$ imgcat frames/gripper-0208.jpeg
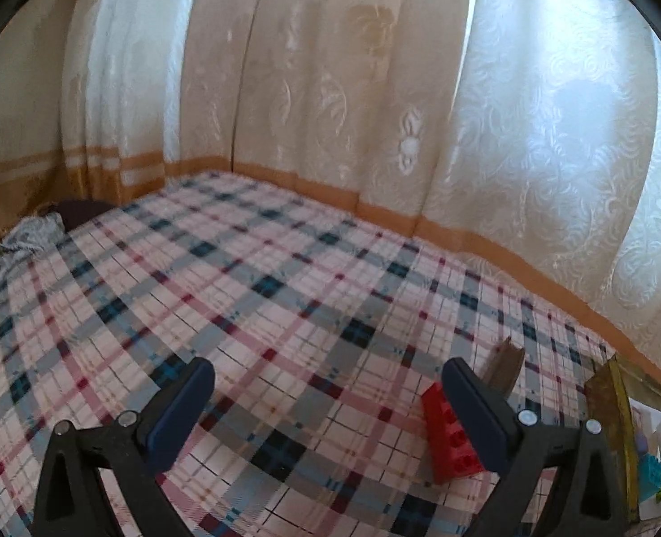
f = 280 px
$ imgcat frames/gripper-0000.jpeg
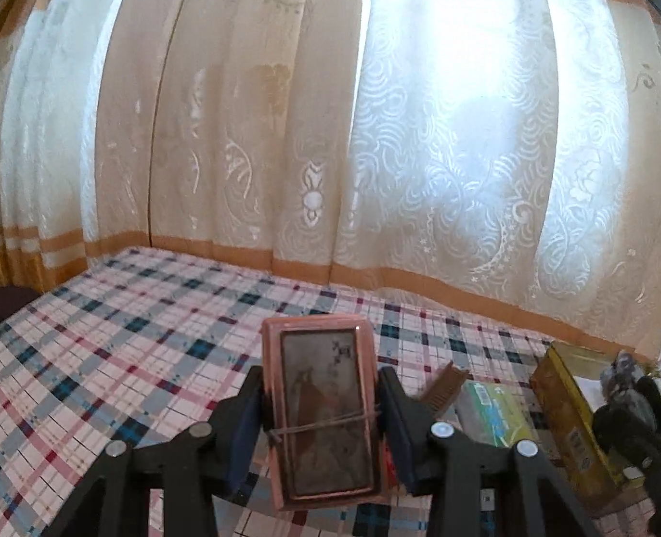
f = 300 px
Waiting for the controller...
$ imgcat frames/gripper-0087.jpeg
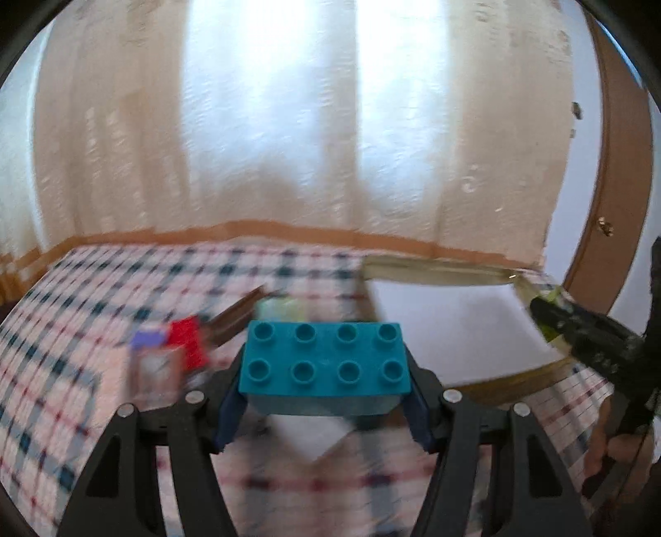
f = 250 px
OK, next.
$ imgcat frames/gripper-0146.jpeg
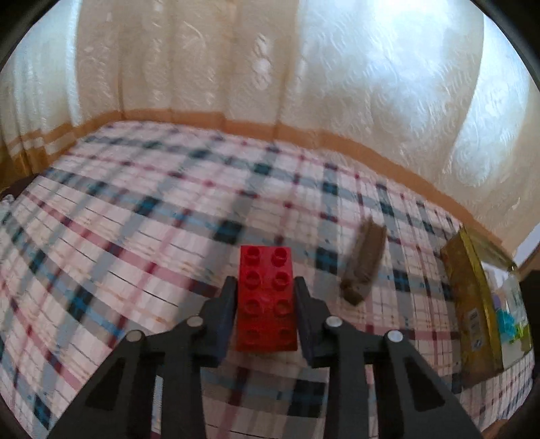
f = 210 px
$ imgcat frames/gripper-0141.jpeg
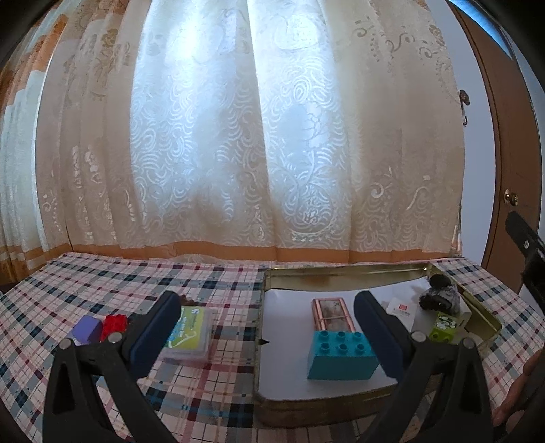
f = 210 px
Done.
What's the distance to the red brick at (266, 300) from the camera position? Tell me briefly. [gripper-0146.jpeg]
The red brick at (266, 300) sits about 104 millimeters away.
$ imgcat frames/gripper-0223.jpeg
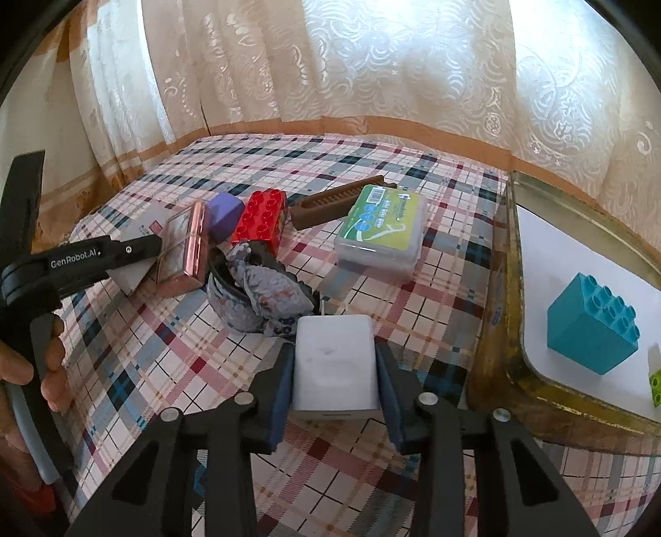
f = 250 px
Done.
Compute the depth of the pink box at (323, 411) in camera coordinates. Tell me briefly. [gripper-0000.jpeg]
Maybe 93 millimeters.
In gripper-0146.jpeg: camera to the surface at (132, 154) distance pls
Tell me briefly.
223 millimeters, roughly.
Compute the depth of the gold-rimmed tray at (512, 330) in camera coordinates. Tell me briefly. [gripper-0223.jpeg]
About 80 millimeters from the camera.
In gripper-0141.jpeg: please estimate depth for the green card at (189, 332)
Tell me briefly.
That's 193 millimeters.
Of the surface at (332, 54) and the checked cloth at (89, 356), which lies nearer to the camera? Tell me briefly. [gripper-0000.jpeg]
Pretty sure it's the checked cloth at (89, 356).
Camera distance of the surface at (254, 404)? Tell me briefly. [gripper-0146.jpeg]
It's 86 millimeters away.
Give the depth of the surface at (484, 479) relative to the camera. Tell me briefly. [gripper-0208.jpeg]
Approximately 113 millimeters.
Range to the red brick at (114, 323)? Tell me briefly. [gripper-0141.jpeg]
It's 186 millimeters away.
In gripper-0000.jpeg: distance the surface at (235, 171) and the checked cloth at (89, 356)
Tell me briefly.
Just about 289 millimeters.
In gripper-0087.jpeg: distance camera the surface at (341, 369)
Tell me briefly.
The depth is 85 millimeters.
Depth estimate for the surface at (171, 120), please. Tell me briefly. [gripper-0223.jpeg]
Its depth is about 427 millimeters.
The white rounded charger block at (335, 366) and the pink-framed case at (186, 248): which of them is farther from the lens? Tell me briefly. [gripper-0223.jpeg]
That's the pink-framed case.
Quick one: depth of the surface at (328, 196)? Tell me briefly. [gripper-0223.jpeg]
Roughly 209 millimeters from the viewpoint.
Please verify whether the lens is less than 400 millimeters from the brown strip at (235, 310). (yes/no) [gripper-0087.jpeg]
yes
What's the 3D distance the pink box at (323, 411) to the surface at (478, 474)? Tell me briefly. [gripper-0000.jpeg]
~57 millimeters
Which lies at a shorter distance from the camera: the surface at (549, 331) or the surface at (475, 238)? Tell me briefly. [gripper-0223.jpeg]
The surface at (549, 331) is nearer.
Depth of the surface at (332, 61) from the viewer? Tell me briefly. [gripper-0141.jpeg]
It's 262 millimeters away.
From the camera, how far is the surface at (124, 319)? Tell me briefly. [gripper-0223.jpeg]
The depth is 153 millimeters.
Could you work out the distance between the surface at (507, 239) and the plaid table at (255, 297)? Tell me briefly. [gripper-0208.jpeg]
Close to 314 millimeters.
